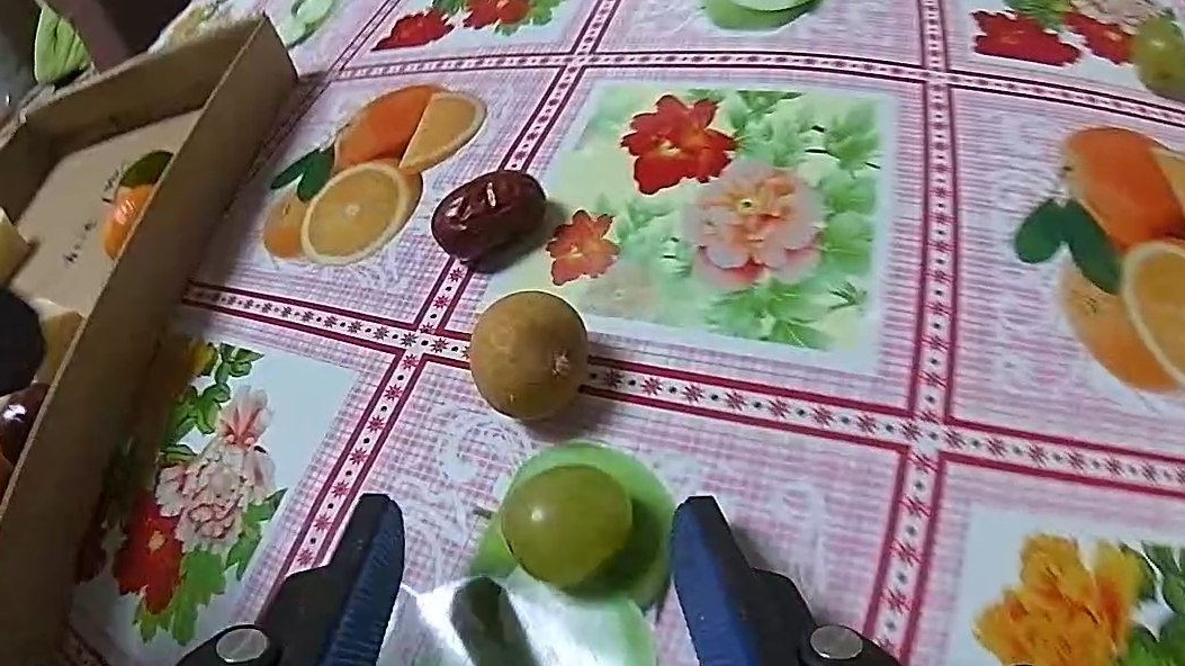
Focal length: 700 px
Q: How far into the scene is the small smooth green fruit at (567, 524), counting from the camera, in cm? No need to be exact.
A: roughly 12 cm
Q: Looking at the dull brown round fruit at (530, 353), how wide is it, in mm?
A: roughly 26 mm
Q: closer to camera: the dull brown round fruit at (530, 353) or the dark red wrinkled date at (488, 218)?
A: the dull brown round fruit
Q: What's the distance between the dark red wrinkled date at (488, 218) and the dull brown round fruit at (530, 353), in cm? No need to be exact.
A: roughly 5 cm
